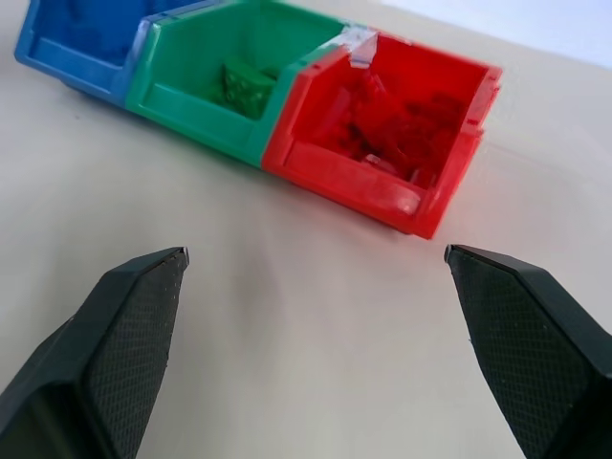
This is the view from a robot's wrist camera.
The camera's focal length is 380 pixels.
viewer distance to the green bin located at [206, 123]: 26 cm
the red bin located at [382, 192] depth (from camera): 24 cm
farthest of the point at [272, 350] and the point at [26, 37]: the point at [26, 37]
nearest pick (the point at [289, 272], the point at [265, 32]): the point at [289, 272]
